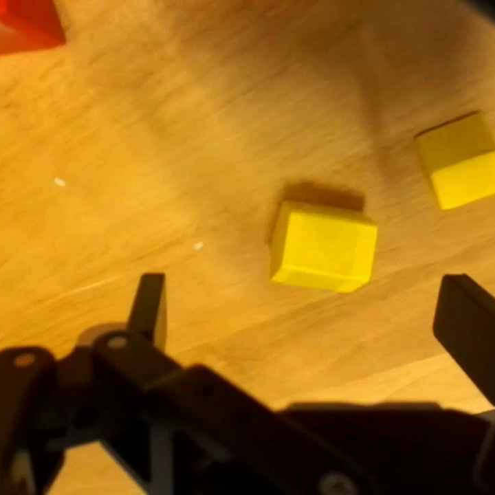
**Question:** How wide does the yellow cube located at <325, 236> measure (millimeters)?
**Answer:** 45 mm

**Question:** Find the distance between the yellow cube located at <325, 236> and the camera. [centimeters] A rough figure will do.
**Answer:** 22 cm

